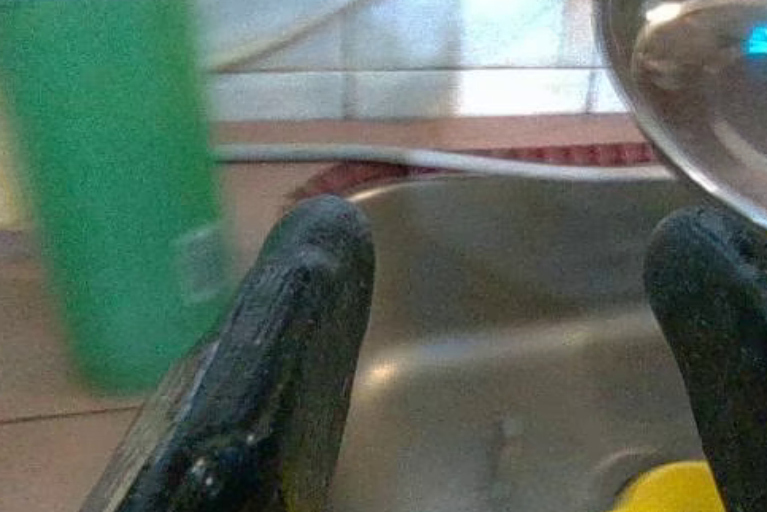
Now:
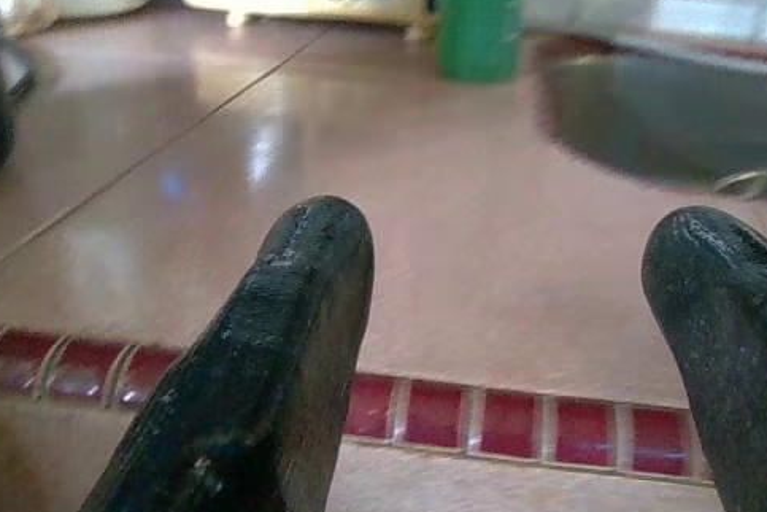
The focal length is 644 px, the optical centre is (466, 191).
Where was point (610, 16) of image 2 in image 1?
[400, 106]
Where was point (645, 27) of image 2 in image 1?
[449, 117]
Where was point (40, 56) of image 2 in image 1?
out of view
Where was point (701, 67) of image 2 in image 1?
[532, 179]
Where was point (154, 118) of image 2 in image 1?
out of view
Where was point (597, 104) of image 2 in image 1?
[398, 251]
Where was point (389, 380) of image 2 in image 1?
out of view
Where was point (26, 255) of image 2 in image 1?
out of view
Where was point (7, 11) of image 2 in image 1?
out of view
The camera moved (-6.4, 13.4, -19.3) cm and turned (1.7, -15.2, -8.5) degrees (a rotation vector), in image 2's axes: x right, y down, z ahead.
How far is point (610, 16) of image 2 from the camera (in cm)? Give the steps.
In image 1: (400, 106)
Lens distortion: small
Without the rotation = (400, 106) rotated by (-1.7, 15.2, 8.5) degrees = (583, 129)
Disparity in y = 129 - 16 = 113 px
Pixels from centre = 129 - 191 = -62 px
Depth = (focal length * move down - pixels from centre * move ahead) / disparity = (644 * 13.4 - (-62) * (-19.3)) / 113 = (8629.6 - 1196.6) / 113 = 7433 / 113 = 65.8 cm
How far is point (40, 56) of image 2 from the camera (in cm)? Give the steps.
In image 1: out of view, so can't triangulate
Depth ~ 42.1 cm
